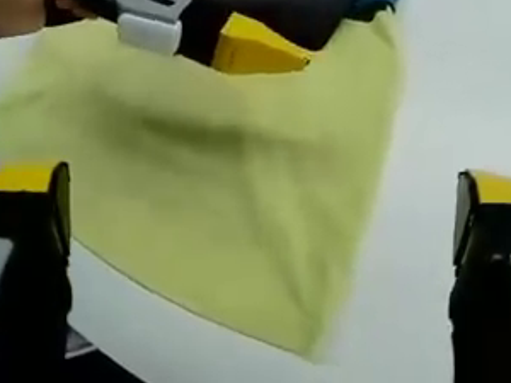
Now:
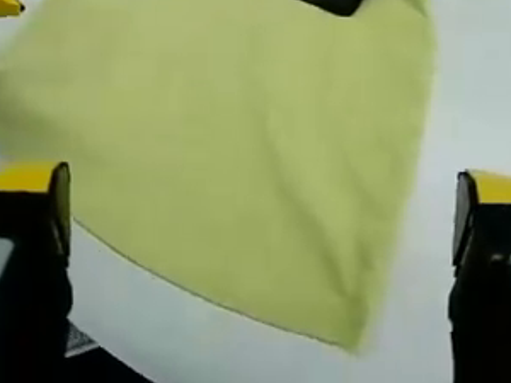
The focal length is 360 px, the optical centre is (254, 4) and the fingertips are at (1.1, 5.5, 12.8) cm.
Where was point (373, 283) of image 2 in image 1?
[329, 298]
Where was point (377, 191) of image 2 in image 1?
[339, 214]
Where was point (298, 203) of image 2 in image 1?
[265, 224]
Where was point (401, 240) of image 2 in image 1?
[359, 261]
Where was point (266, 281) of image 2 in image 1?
[235, 293]
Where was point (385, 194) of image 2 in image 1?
[347, 218]
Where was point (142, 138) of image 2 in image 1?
[131, 163]
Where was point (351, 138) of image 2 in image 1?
[316, 166]
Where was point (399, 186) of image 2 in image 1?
[360, 210]
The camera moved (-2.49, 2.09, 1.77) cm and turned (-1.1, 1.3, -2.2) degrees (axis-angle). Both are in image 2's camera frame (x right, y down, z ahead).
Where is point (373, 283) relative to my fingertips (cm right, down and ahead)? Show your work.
In image 1: (329, 298)
Lens distortion: too large to triangulate
Depth ~ 12.3 cm
Right of the camera ~ 5.6 cm
Down from the camera ~ 13.0 cm
Offset = (right, down, depth) - fingertips = (5.6, 13.0, 12.3) - (1.1, 5.5, 12.8) = (4.5, 7.5, -0.5) cm
Between the fingers? no
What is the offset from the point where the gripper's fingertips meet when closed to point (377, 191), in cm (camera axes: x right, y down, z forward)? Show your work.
In image 1: (339, 214)
Lens distortion: too large to triangulate
Depth ~ 15.7 cm
Right of the camera ~ 6.2 cm
Down from the camera ~ 9.5 cm
Offset = (right, down, depth) - fingertips = (6.2, 9.5, 15.7) - (1.1, 5.5, 12.8) = (5.1, 4.0, 2.9) cm
Between the fingers? no
